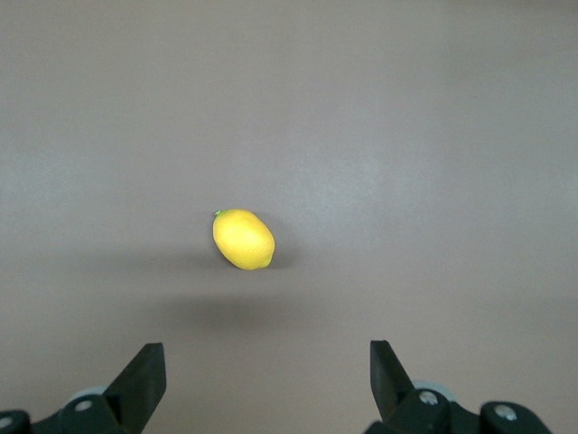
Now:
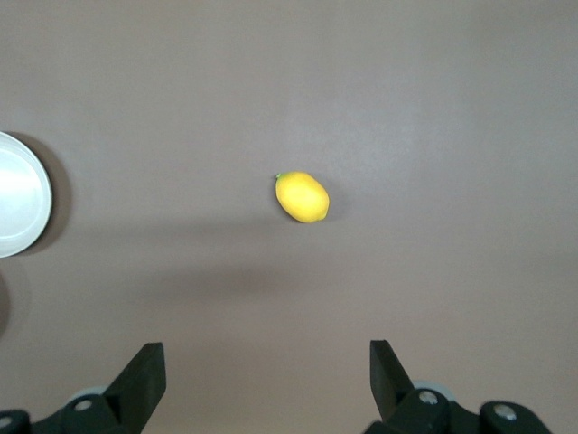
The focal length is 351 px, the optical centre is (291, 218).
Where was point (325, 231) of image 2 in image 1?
[271, 280]
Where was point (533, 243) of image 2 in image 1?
[513, 307]
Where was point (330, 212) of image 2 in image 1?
[276, 258]
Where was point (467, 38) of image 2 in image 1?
[438, 74]
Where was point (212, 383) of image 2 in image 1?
out of view
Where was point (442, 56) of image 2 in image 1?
[410, 91]
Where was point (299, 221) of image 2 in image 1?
[238, 268]
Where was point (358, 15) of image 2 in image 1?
[319, 42]
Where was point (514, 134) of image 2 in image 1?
[490, 181]
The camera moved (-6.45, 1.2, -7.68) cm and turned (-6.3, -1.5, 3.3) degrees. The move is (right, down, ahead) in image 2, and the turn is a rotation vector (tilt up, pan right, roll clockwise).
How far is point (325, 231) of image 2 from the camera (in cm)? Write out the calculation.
Same point in image 1: (271, 280)
Lens distortion: small
With the camera's turn undone = (271, 280) rotated by (6.3, 1.5, -3.3) degrees = (283, 242)
Parallax in x = 283 − 325 = -42 px
Pixels from centre = 283 − 291 = -8 px
Depth = (focal length × move right − pixels from centre × move ahead) ÷ parallax = (351 × (-6.45) − (-8) × (-7.68)) ÷ (-42) = (-2263.95 − 61.44) ÷ (-42) = -2325.39 ÷ (-42) = 55.4 cm
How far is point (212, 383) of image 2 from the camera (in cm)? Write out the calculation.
Same point in image 1: out of view, so can't triangulate
Depth ≈ 57.9 cm
